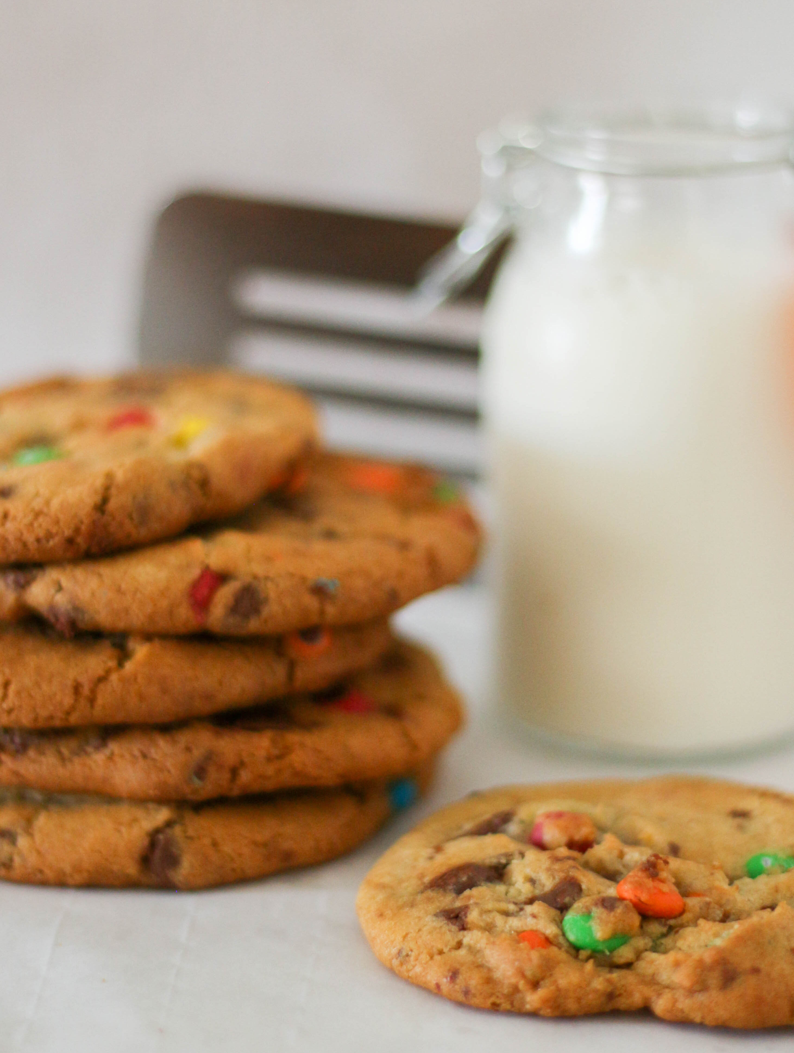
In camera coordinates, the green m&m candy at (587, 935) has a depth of 37.3 centimeters.
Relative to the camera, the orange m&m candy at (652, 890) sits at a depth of 38.1 centimeters.
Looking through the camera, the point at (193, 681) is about 41.0 centimeters away.
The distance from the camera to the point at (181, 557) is 41.2 centimeters.
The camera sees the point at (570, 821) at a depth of 40.8 centimeters.
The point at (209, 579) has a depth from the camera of 41.0 centimeters.
